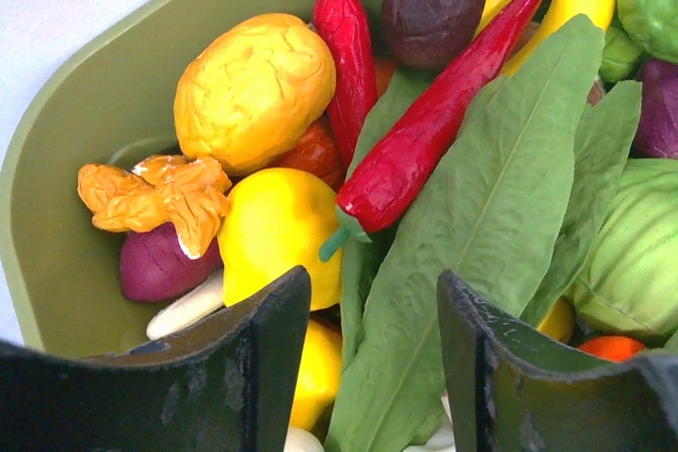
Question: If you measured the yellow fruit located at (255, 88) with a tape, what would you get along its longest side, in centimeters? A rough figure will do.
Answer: roughly 8 cm

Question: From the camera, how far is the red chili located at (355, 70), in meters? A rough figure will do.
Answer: roughly 0.21 m

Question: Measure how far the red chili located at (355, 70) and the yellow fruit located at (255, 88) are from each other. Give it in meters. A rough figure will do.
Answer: roughly 0.05 m

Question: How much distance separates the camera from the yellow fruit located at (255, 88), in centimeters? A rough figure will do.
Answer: roughly 17 cm

